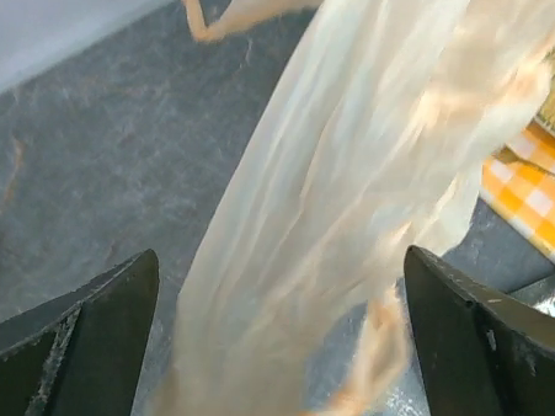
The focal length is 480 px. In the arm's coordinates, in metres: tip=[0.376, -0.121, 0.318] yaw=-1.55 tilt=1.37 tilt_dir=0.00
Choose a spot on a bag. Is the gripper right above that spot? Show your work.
Bag: at (417, 69)
Where the gripper would land: (258, 386)
Error right in the image: about 0.037 m
Error up in the image: about 0.044 m
Image right, in the arm's axes = (cos(yaw), sin(yaw)) = (cos(-1.55), sin(-1.55)) = (0.021, -1.000)
Image up, in the arm's axes = (-sin(yaw), cos(yaw)) = (1.000, 0.021)
Move = error right * image right + error up * image up = 0.037 * (0.021, -1.000) + 0.044 * (1.000, 0.021) = (0.045, -0.036) m
Target = tip + move = (0.376, -0.121) + (0.045, -0.036) = (0.421, -0.157) m
Length of the move = sqrt(0.045^2 + (-0.036)^2) = 0.058 m
Lined up (within 0.02 m)? 0.058 >= 0.02, so no
